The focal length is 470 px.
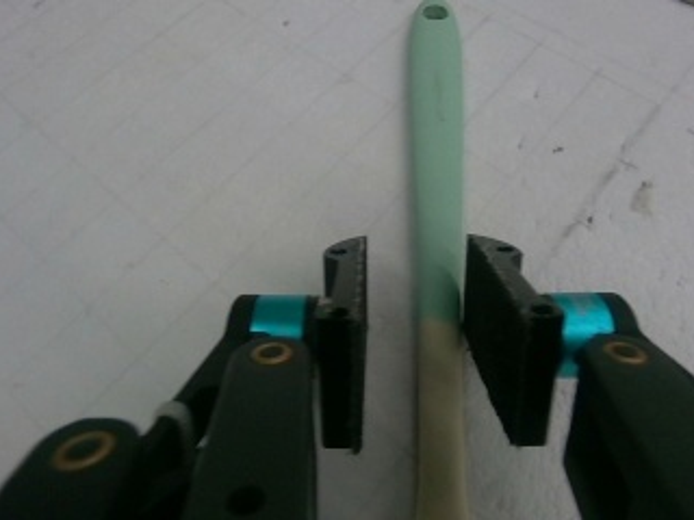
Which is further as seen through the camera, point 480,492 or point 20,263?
point 20,263

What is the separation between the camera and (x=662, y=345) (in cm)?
10.2

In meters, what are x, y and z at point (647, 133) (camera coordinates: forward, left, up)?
(0.125, -0.083, 0.035)

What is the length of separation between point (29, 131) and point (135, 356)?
0.261 ft

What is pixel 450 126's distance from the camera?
13.0 centimetres

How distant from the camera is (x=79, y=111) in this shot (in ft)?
0.46

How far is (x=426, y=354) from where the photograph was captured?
103mm

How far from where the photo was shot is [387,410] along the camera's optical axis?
0.10 m

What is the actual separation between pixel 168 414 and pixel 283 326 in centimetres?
2.2

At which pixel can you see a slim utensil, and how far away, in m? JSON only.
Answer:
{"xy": [434, 141], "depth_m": 0.128}

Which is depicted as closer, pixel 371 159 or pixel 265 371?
pixel 265 371

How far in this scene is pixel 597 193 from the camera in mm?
118

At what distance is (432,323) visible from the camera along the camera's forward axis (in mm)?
104

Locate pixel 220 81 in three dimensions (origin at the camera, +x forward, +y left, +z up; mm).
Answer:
(143, 38, 54)

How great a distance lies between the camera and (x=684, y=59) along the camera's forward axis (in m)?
0.14

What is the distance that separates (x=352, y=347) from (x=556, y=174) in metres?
0.08

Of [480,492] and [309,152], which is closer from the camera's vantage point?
[480,492]

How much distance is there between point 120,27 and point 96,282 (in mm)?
90
